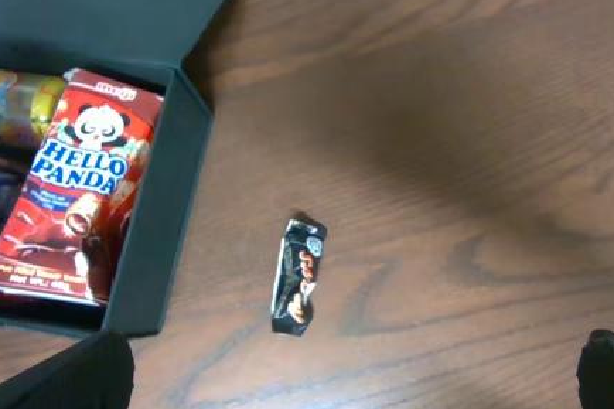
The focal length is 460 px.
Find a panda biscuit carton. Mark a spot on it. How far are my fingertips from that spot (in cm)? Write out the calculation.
Where the fingertips would meet: pixel (352, 367), depth ≈ 9.5 cm
Panda biscuit carton: pixel (54, 256), depth ≈ 25.7 cm
Forward = object depth - fingertip depth = 25.7 - 9.5 = 16.2 cm
Right of the fingertips ≈ -16.9 cm
Down from the fingertips ≈ -0.2 cm
Total distance = sqrt(forward^2 + right^2 + down^2) = sqrt(16.2^2 + (-16.9)^2 + (-0.2)^2) = 23.4 cm
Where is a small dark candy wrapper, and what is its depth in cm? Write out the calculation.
Position in the image: (306, 234)
Edge pixels: (288, 333), (306, 222)
Apparent size = sqrt((306 - 288)^2 + (333 - 222)^2) = 112 px
True size ≈ 8.2 cm
Depth = focal length * true size / apparent size = 460 * 8.2 / 112 = 33.7 cm
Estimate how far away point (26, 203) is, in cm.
26.5
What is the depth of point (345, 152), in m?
0.38
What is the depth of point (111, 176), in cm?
27.8
